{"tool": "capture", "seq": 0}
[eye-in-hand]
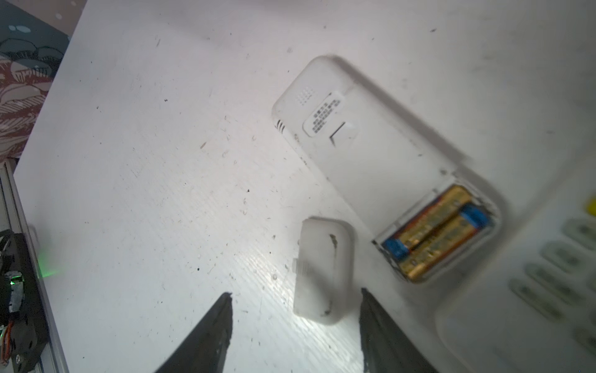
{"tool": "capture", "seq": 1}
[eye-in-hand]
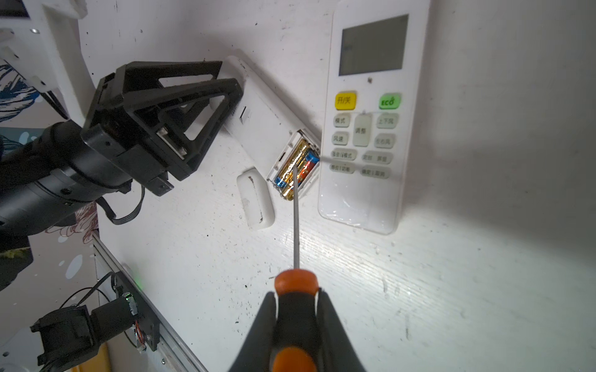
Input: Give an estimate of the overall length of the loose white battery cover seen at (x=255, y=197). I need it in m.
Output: 0.054
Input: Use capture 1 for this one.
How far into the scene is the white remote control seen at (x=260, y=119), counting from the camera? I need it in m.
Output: 0.170
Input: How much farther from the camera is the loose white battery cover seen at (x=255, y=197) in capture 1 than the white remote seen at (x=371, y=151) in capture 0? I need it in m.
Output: 0.083
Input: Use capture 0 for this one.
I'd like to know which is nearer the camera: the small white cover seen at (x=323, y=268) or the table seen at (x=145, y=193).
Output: small white cover
